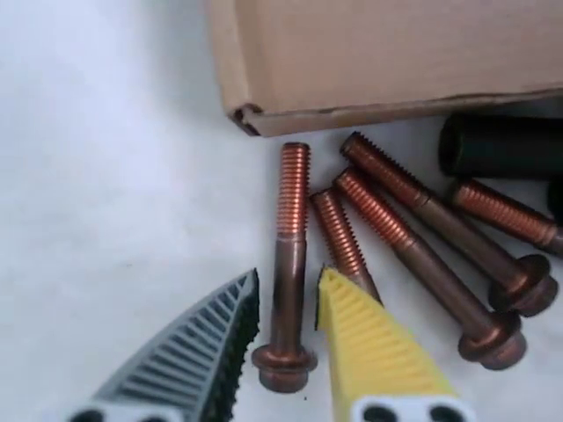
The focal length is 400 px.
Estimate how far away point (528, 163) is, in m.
0.117
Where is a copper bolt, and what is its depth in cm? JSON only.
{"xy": [290, 236], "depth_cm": 12.4}
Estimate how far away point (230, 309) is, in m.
0.112
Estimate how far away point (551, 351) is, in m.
0.138
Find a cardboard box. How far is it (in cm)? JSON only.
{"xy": [396, 53], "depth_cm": 12.9}
